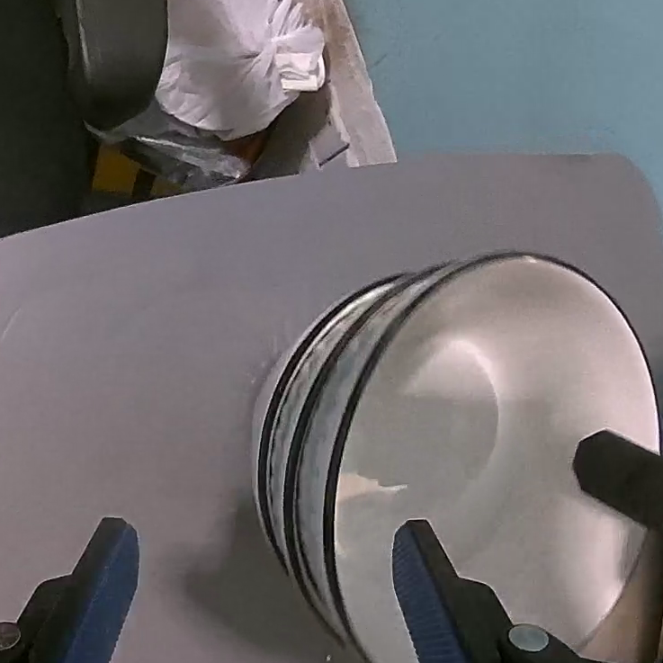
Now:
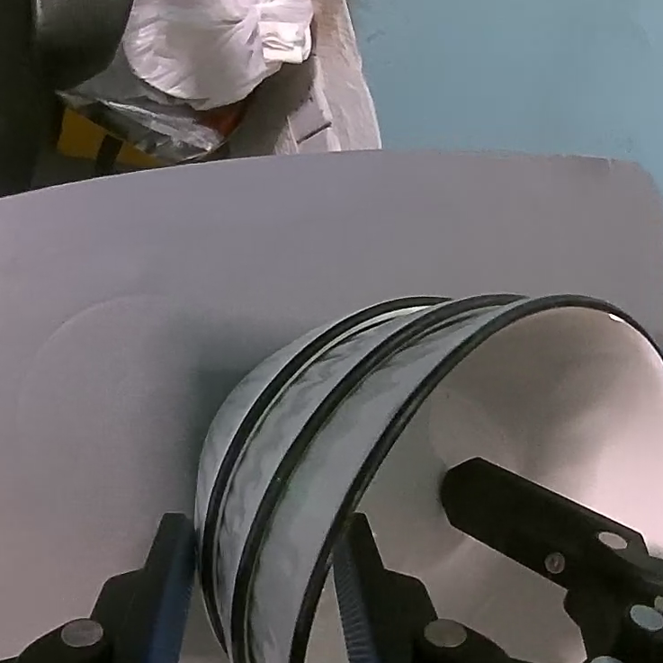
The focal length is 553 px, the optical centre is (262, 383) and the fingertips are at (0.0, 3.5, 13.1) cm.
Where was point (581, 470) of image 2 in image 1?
[565, 430]
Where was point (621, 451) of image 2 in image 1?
[598, 410]
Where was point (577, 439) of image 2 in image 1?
[554, 398]
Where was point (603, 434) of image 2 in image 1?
[577, 393]
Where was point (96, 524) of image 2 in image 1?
[155, 507]
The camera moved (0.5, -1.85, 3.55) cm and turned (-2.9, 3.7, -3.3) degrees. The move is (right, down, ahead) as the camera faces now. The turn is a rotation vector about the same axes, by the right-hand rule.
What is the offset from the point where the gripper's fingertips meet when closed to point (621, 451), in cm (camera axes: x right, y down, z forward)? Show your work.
Match in image 1: (598, 410)
Lens distortion: too large to triangulate
Estimated depth ≈ 11.3 cm
Right of the camera ≈ 8.7 cm
Down from the camera ≈ 1.6 cm
Offset = (right, down, depth) − fingertips = (8.7, 1.6, 11.3) − (0.0, 3.5, 13.1) = (8.7, -1.9, -1.8) cm
Would the fingertips close on that exact spot? no
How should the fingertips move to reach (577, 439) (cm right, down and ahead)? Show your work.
Match in image 1: (554, 398)
Lens distortion: too large to triangulate
Estimated depth ≈ 12.2 cm
Right of the camera ≈ 7.9 cm
Down from the camera ≈ 1.4 cm
Offset = (right, down, depth) − fingertips = (7.9, 1.4, 12.2) − (0.0, 3.5, 13.1) = (7.9, -2.1, -0.9) cm
Would the fingertips close on that exact spot? no
